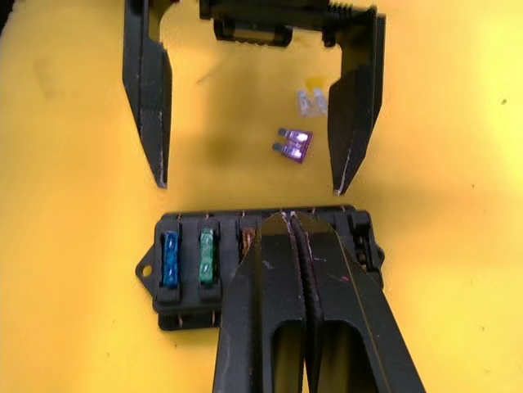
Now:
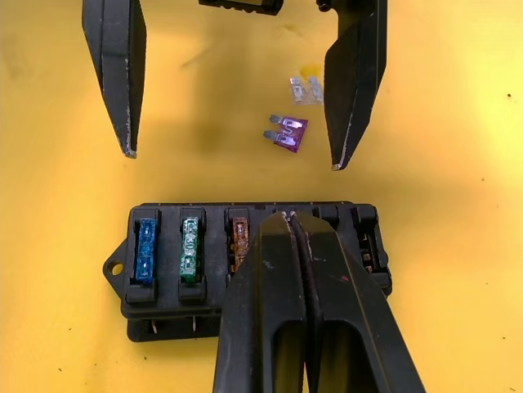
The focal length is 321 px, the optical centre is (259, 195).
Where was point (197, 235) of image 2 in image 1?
[212, 244]
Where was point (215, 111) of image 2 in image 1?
[227, 125]
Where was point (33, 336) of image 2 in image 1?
[81, 325]
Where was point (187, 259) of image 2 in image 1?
[205, 266]
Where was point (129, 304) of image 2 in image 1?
[159, 303]
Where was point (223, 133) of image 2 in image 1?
[235, 145]
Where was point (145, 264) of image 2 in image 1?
[170, 271]
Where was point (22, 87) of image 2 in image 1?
[57, 107]
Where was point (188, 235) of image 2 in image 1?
[205, 245]
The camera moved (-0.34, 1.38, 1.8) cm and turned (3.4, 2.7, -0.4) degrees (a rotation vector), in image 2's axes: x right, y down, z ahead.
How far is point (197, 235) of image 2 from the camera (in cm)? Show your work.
Match in image 1: (212, 244)
Lens distortion: small
Corrected for the turn = (212, 244) rotated by (-3.4, -2.7, 0.4) degrees = (195, 264)
Parallax in y = 264 − 235 = 29 px
Pixels from centre = 264 − 195 = 69 px
Depth = (focal length × move down − pixels from centre × move ahead) ÷ parallax = (321 × 1.38 − 69 × 1.8) ÷ 29 = (442.98 − 124.2) ÷ 29 = 318.78 ÷ 29 = 11.0 cm
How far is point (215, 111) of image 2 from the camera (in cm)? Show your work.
Match in image 1: (227, 125)
Lens distortion: small
Corrected for the turn = (227, 125) rotated by (-3.4, -2.7, 0.4) degrees = (213, 144)
Parallax in y = 144 − 111 = 33 px
Pixels from centre = 144 − 195 = -51 px
Depth = (focal length × move down − pixels from centre × move ahead) ÷ parallax = (321 × 1.38 − (-51) × 1.8) ÷ 33 = (442.98 − (-91.8)) ÷ 33 = 534.78 ÷ 33 = 16.2 cm
